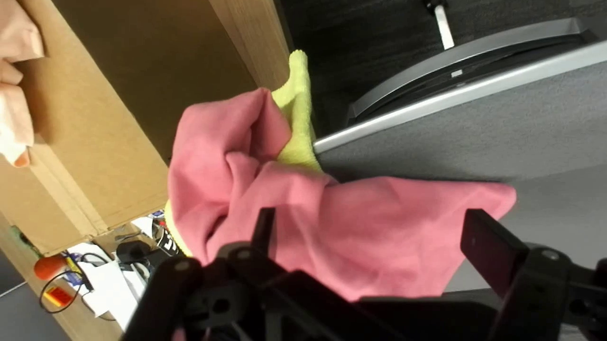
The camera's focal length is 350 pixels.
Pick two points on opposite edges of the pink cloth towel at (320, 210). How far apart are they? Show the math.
True size ≈ 17.9 cm
Endpoints: (173, 152), (458, 266)
Apparent size = √((458 - 173)² + (266 - 152)²) = 307 px
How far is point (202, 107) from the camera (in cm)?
22.2
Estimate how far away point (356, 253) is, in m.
0.173
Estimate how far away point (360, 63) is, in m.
1.236
